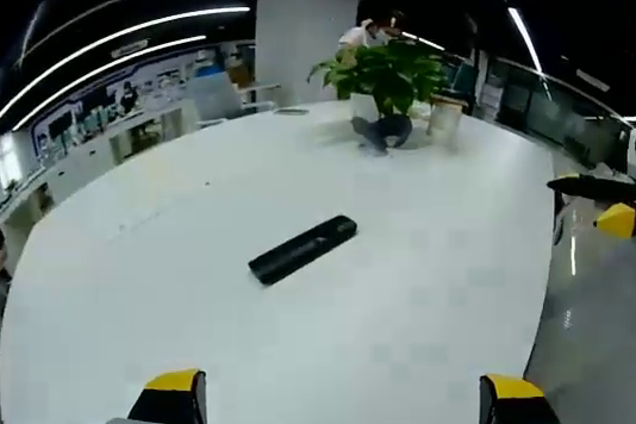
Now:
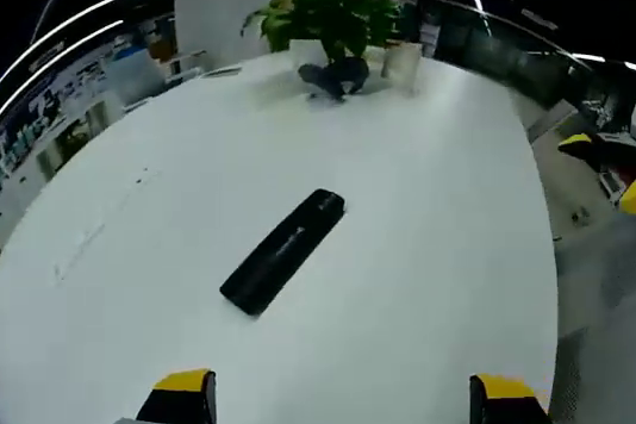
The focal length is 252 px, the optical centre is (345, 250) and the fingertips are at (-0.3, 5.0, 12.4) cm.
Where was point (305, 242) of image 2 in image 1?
[320, 247]
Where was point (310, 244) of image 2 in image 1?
[324, 249]
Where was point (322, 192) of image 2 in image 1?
[342, 217]
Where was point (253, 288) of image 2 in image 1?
[273, 267]
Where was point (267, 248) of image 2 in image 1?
[292, 245]
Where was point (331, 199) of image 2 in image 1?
[348, 225]
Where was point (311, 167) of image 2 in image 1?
[344, 197]
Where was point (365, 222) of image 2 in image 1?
[372, 243]
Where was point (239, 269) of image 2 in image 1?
[267, 254]
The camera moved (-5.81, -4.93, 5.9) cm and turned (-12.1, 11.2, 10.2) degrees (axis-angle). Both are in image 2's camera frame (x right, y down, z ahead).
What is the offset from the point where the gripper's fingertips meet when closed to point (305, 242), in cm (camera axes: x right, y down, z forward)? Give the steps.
Same point in image 1: (320, 247)
Lens distortion: small
Without the rotation = (320, 247) rotated by (12.1, -11.2, -10.2) degrees = (262, 201)
Disparity in x = 262 - 305 = -43 px
Pixels from centre = 262 - 345 = -83 px
Depth = (focal length · move right - pixels from centre · move ahead) / disparity = (252 · (-5.81) - (-83) · 5.9) / (-43) = (-1464.12 - (-489.7)) / (-43) = -974.42 / (-43) = 22.7 cm
Right of the camera = (x - centre x) · depth / focal length = (305 - 345) · 22.7 / 252 = -3.6 cm
Down from the camera = (y - centre y) · depth / focal length = (242 - 250) · 22.7 / 252 = -0.7 cm
Offset = (right, down, depth) - fingertips = (-3.6, -0.7, 22.7) - (-0.3, 5.0, 12.4) = (-3.3, -5.7, 10.3) cm
Would closing now pinch that exact spot? no
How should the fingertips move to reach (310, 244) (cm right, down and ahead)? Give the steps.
Same point in image 1: (324, 249)
Lens distortion: small
Without the rotation = (324, 249) rotated by (12.1, -11.2, -10.2) degrees = (267, 203)
Disparity in x = 267 - 310 = -43 px
Pixels from centre = 267 - 345 = -78 px
Depth = (focal length · move right - pixels from centre · move ahead) / disparity = (252 · (-5.81) - (-78) · 5.9) / (-43) = (-1464.12 - (-460.2)) / (-43) = -1003.92 / (-43) = 23.3 cm
Right of the camera = (x - centre x) · depth / focal length = (310 - 345) · 23.3 / 252 = -3.2 cm
Down from the camera = (y - centre y) · depth / focal length = (244 - 250) · 23.3 / 252 = -0.6 cm
Offset = (right, down, depth) - fingertips = (-3.2, -0.6, 23.3) - (-0.3, 5.0, 12.4) = (-2.9, -5.6, 10.9) cm
Would closing now pinch that exact spot? no
